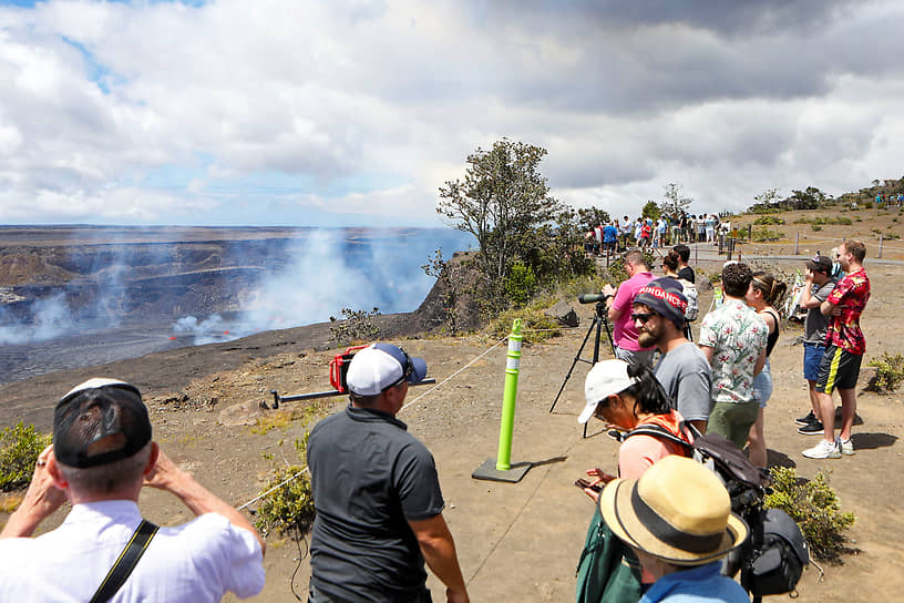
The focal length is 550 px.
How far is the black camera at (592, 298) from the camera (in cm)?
559.8
